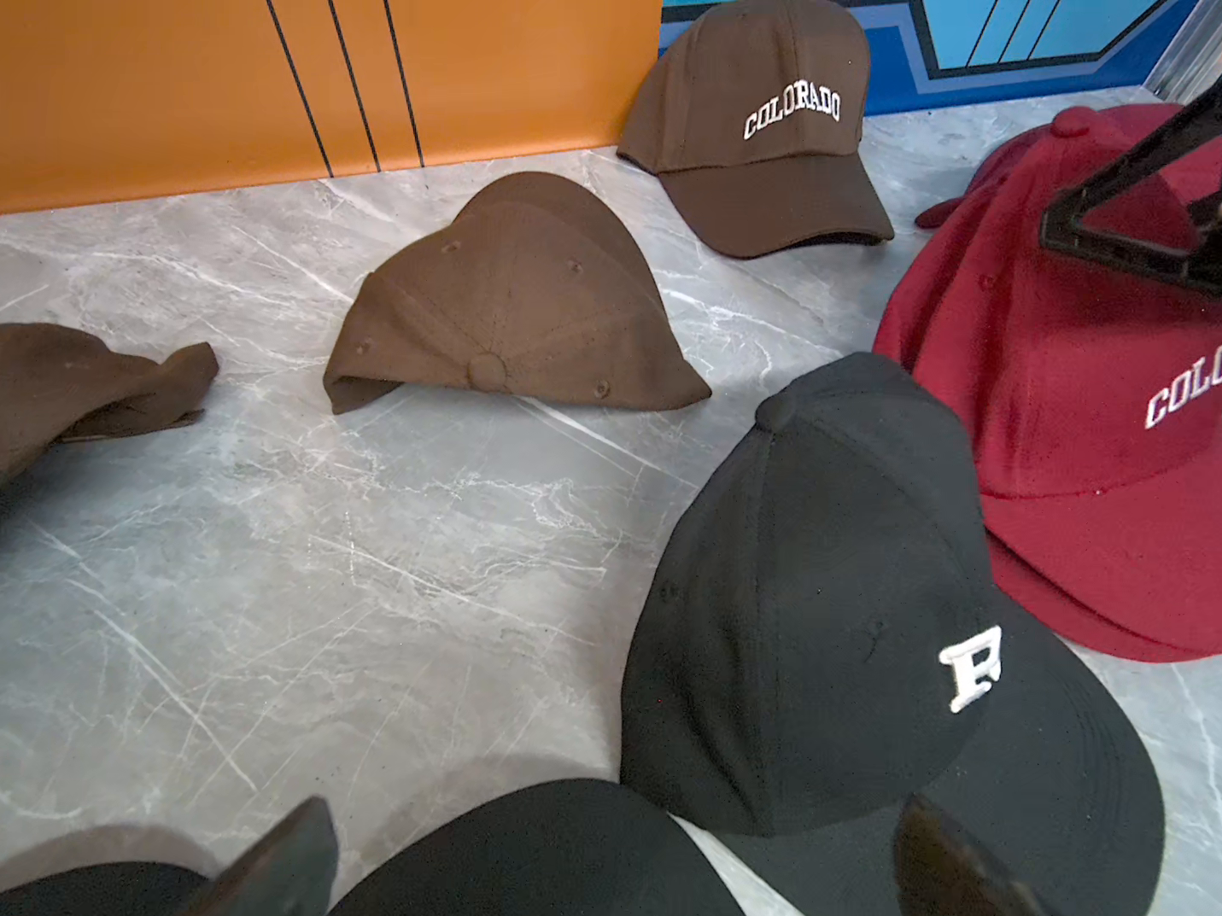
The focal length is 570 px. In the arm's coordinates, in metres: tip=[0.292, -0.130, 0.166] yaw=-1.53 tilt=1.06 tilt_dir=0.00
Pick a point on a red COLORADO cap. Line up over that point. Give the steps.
Red COLORADO cap: at (1165, 545)
Where the gripper would land: (598, 871)
Offset right in the image ≈ 0.255 m
Offset up in the image ≈ 0.118 m
Image right, in the arm's axes = (cos(yaw), sin(yaw)) = (cos(-1.53), sin(-1.53)) = (0.041, -0.999)
Image up, in the arm's axes = (-sin(yaw), cos(yaw)) = (0.999, 0.041)
Move = offset right × image right + offset up × image up = 0.255 × (0.041, -0.999) + 0.118 × (0.999, 0.041) = (0.128, -0.250) m
Goal = tip + move = (0.292, -0.130) + (0.128, -0.250) = (0.420, -0.380) m
Distance to move = √(0.128² + (-0.250)²) = 0.281 m
Lined up to begin with (within 0.02 m)? 0.281 ≥ 0.02, so no
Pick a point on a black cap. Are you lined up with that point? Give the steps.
Black cap: at (840, 677)
Where the gripper would land: (598, 871)
Offset right in the image ≈ 0.079 m
Offset up in the image ≈ 0.050 m
Image right, in the arm's axes = (cos(yaw), sin(yaw)) = (cos(-1.53), sin(-1.53)) = (0.041, -0.999)
Image up, in the arm's axes = (-sin(yaw), cos(yaw)) = (0.999, 0.041)
Move = offset right × image right + offset up × image up = 0.079 × (0.041, -0.999) + 0.050 × (0.999, 0.041) = (0.053, -0.077) m
Goal = tip + move = (0.292, -0.130) + (0.053, -0.077) = (0.345, -0.207) m
Distance to move = √(0.053² + (-0.077)²) = 0.093 m
Lined up (within 0.02 m)? 0.093 ≥ 0.02, so no
